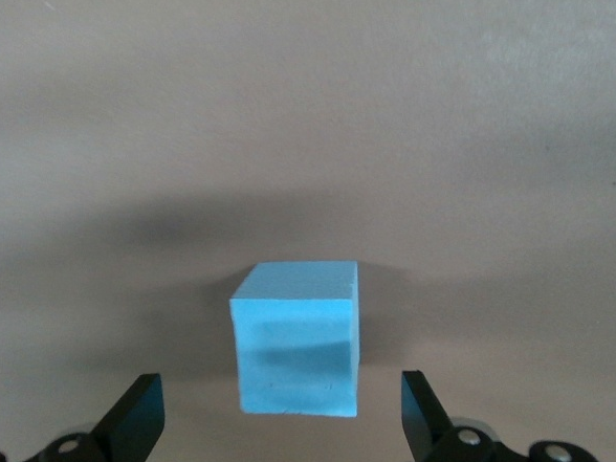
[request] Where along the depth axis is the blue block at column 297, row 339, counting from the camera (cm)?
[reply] 17.4
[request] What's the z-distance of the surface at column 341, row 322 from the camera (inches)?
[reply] 6.7
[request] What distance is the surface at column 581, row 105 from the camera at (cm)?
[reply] 20.2
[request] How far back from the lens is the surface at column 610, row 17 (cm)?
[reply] 19.2
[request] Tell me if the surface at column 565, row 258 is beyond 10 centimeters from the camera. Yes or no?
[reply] yes
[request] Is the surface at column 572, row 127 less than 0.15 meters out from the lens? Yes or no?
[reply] no
